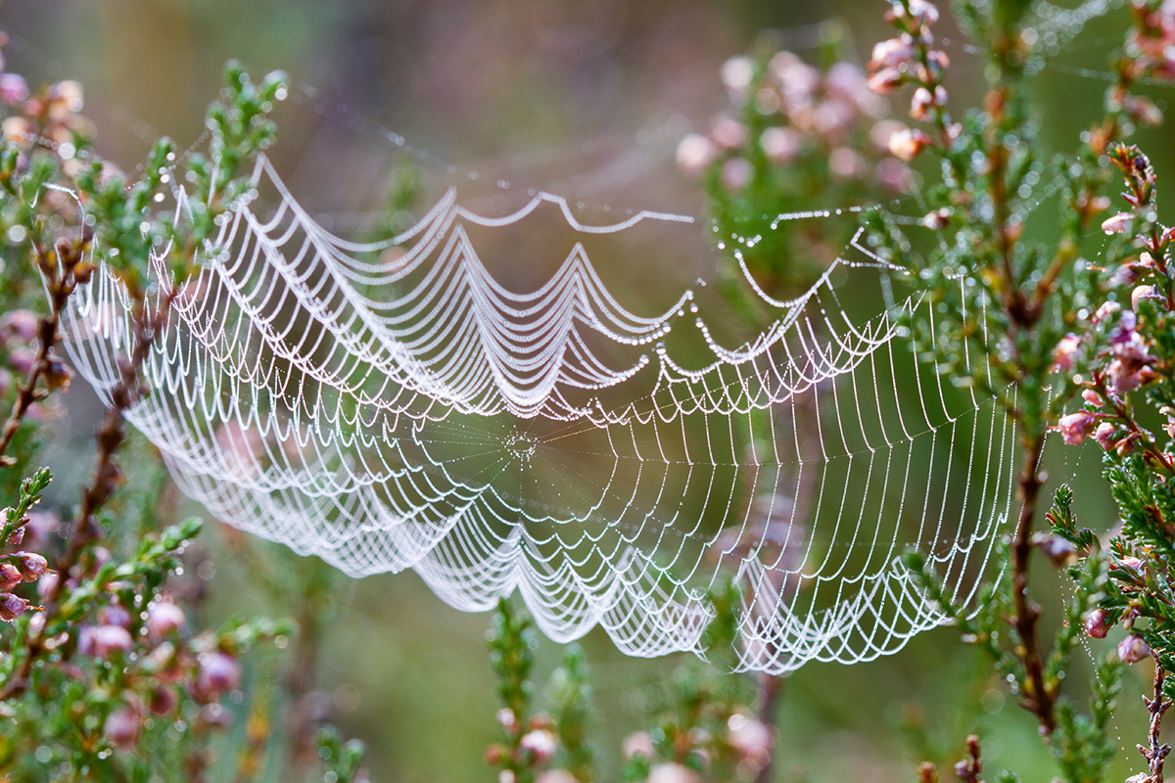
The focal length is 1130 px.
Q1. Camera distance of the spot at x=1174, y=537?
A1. ~18.9 cm

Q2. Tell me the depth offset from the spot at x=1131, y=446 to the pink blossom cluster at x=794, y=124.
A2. ~13.1 cm

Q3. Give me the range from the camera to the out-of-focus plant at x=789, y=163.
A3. ~32.0 cm

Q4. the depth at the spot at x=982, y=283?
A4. ~19.7 cm

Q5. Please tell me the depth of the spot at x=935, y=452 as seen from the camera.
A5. ~44.1 cm

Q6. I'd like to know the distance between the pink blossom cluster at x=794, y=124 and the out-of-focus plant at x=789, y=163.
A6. ~1.1 cm

